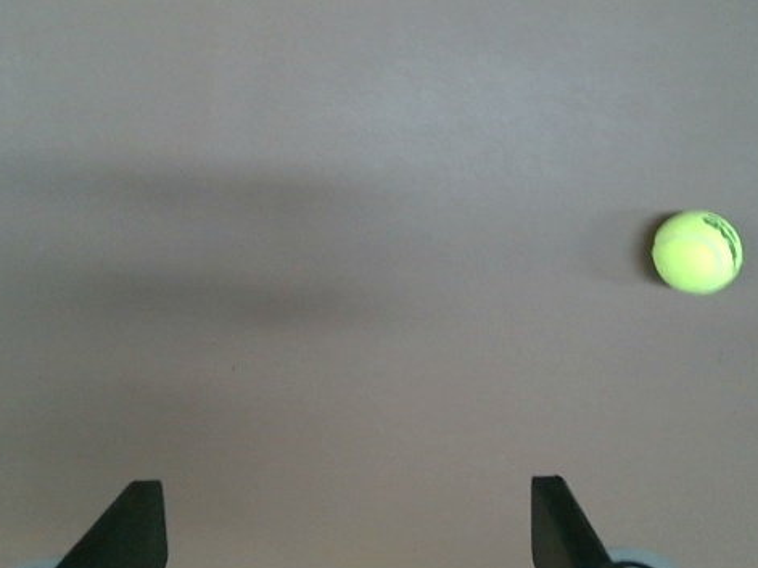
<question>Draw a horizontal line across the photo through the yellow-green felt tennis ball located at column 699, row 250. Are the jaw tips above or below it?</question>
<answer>Below.</answer>
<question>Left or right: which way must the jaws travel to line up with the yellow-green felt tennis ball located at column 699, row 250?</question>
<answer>Right.</answer>
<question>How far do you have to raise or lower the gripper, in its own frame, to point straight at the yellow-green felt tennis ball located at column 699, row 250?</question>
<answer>Up: 1.2in.</answer>
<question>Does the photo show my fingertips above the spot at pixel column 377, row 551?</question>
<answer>Yes.</answer>
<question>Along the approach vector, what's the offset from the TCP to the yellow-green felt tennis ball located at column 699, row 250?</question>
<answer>Approx. 12.6in.</answer>
